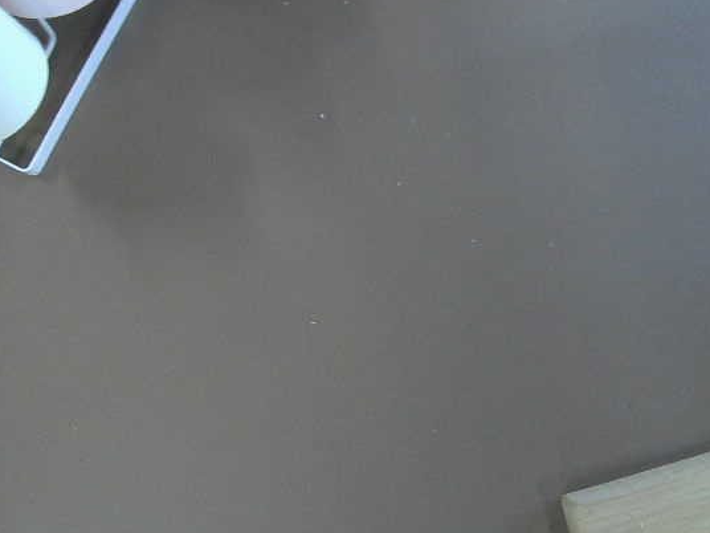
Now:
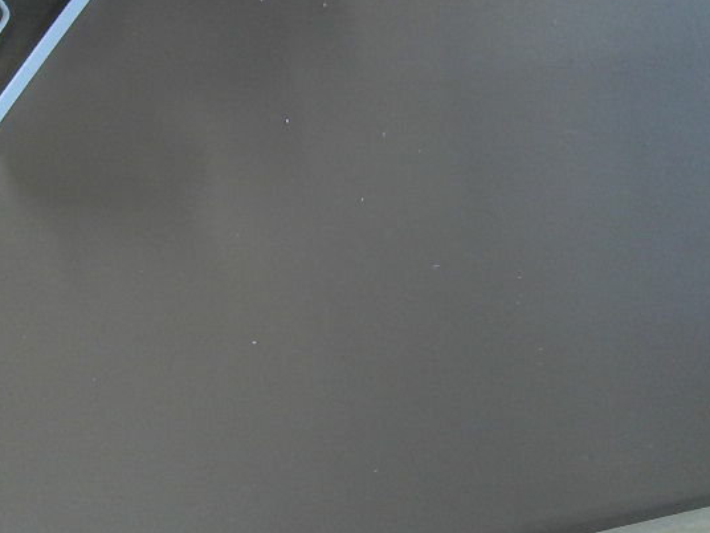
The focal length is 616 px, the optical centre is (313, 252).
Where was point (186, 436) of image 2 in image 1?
[255, 414]
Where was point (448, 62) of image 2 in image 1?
[467, 48]
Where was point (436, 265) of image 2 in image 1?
[472, 238]
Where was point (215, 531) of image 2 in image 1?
[289, 498]
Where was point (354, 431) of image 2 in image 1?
[409, 397]
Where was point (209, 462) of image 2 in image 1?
[279, 435]
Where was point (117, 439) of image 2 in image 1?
[192, 422]
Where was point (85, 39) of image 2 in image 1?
[127, 55]
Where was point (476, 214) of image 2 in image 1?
[505, 187]
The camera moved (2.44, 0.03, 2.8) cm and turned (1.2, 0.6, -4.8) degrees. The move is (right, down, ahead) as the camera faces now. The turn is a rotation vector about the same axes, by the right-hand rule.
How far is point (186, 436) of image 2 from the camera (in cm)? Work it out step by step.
In image 1: (255, 414)
Lens distortion: small
With the camera's turn undone = (255, 414) rotated by (-1.2, -0.6, 4.8) degrees = (234, 422)
Shift in x = 234 - 186 = 48 px
Pixels from centre = 234 - 313 = -79 px
Depth = (focal length * move right - pixels from centre * move ahead) / shift = (616 * 2.44 - (-79) * 2.8) / 48 = (1503.04 - (-221.2)) / 48 = 1724.24 / 48 = 35.9 cm
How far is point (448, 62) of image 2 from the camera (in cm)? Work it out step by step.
In image 1: (467, 48)
Lens distortion: small
With the camera's turn undone = (467, 48) rotated by (-1.2, -0.6, 4.8) degrees = (475, 76)
Shift in x = 475 - 448 = 27 px
Pixels from centre = 475 - 313 = 162 px
Depth = (focal length * move right - pixels from centre * move ahead) / shift = (616 * 2.44 - 162 * 2.8) / 27 = (1503.04 - 453.6) / 27 = 1049.44 / 27 = 38.9 cm
